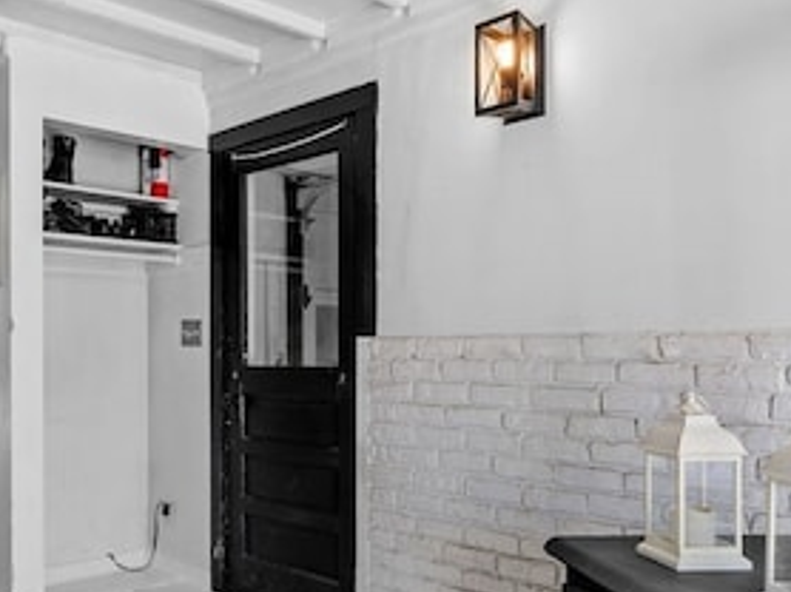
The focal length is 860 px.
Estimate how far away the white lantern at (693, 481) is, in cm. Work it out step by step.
Opposite edges: (692, 390), (691, 572)
True span ≈ 36.0 cm
Apparent span = √((692 - 691)² + (572 - 390)²) = 182 px
Distance = focal length × true span / apparent span = 860 × 36.0 / 182 = 170.1 cm
